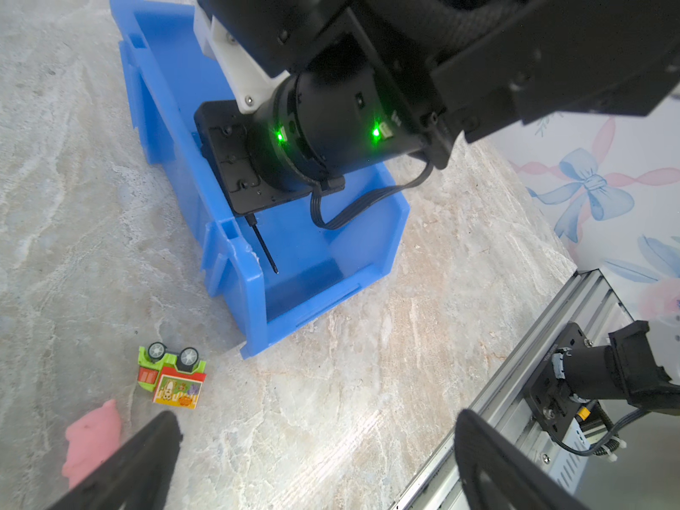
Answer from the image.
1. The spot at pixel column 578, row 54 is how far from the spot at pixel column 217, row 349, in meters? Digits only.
0.26
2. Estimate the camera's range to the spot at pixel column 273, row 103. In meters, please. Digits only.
0.16
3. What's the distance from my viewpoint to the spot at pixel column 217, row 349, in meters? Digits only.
0.23
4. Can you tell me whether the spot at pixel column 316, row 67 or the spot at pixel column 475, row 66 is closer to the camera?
spot at pixel column 475, row 66
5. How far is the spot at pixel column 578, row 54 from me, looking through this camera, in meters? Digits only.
0.08
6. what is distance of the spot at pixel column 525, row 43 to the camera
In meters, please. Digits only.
0.08
